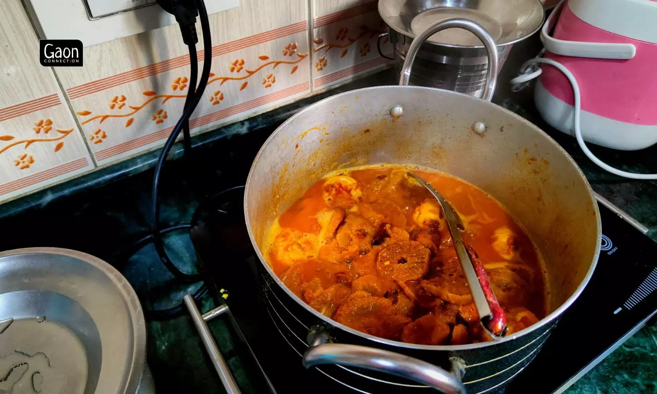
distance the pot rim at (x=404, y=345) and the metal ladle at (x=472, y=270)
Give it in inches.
5.6 inches.
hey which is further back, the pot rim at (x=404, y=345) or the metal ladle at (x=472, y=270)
The metal ladle.
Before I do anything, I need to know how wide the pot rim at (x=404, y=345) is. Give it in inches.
11.5 inches.
